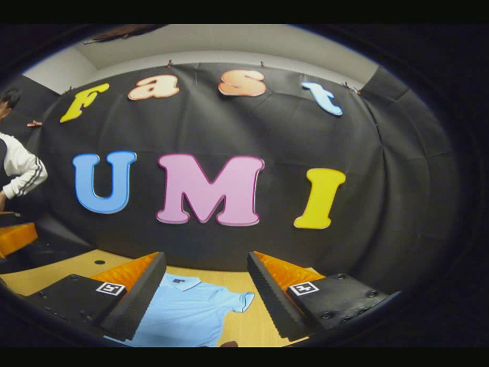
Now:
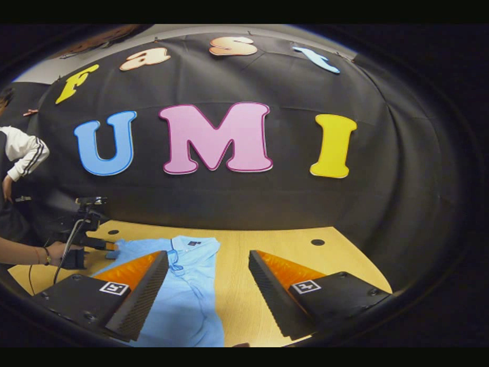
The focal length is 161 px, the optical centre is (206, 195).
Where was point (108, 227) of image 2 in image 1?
[95, 257]
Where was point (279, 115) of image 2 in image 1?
[272, 170]
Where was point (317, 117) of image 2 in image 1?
[309, 172]
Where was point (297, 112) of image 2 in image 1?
[290, 167]
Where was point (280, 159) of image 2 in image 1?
[267, 214]
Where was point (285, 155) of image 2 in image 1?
[272, 210]
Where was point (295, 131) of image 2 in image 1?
[286, 186]
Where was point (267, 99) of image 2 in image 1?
[264, 152]
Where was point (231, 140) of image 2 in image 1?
[223, 196]
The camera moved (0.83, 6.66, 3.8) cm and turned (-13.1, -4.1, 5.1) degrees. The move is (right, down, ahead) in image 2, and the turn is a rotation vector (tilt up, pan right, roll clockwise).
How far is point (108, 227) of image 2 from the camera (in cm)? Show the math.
Match in image 1: (95, 257)
Lens distortion: too large to triangulate
Depth ~ 70.8 cm
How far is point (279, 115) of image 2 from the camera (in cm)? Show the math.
Match in image 1: (272, 170)
Lens distortion: too large to triangulate
Depth ~ 38.7 cm
